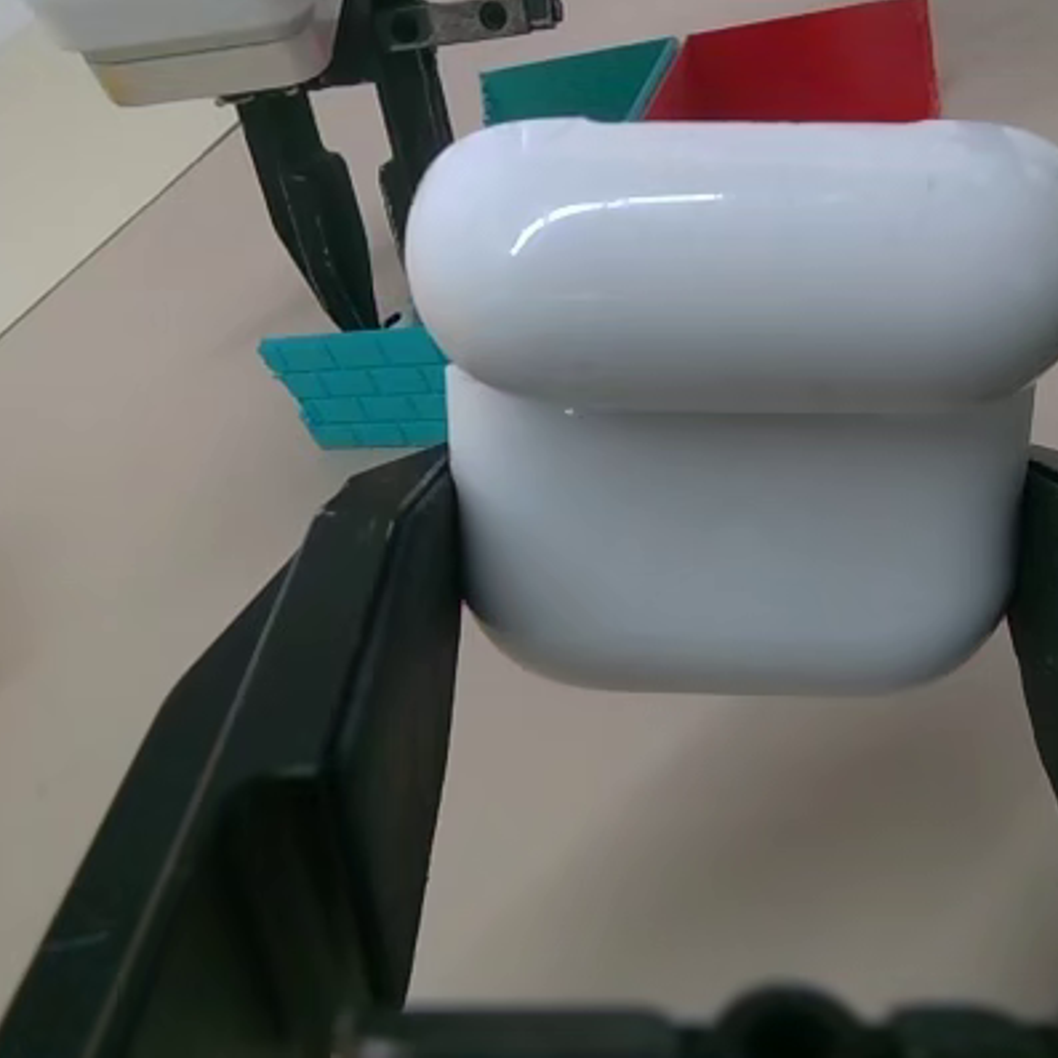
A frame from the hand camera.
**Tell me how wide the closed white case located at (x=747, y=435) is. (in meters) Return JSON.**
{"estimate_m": 0.048}

